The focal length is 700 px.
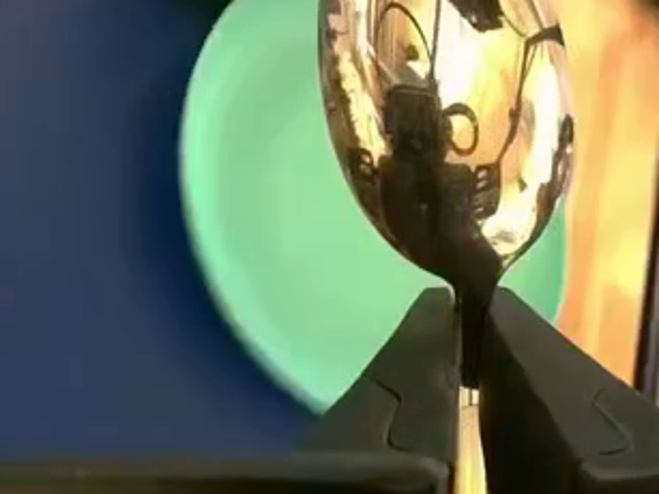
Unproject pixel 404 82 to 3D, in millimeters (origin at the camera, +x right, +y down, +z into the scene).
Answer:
(9, -21, 86)

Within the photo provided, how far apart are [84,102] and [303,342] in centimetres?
14.7

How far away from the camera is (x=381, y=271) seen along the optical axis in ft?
1.212

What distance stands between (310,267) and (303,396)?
0.202ft

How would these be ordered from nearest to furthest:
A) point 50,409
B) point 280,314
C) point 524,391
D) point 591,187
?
point 524,391 → point 50,409 → point 280,314 → point 591,187

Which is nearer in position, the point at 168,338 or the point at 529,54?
the point at 529,54

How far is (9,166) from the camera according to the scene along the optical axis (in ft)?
0.949

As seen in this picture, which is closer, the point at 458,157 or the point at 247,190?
the point at 458,157

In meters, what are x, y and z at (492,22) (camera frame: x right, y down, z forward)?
(0.022, -0.030, 0.088)

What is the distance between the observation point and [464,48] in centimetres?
8.7

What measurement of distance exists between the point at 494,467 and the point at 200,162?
254 mm

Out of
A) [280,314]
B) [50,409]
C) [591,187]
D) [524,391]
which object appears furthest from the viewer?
[591,187]

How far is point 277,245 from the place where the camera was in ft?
1.116

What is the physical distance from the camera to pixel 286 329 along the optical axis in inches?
13.18

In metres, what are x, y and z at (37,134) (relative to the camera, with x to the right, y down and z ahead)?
(-0.120, -0.047, 0.297)

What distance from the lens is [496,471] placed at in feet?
0.293

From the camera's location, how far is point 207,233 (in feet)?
1.046

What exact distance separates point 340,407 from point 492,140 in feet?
0.135

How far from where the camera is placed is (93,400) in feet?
0.957

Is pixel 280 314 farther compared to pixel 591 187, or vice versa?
pixel 591 187

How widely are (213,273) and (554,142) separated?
239 millimetres

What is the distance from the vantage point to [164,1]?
0.339 meters

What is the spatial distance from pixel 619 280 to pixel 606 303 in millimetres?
26
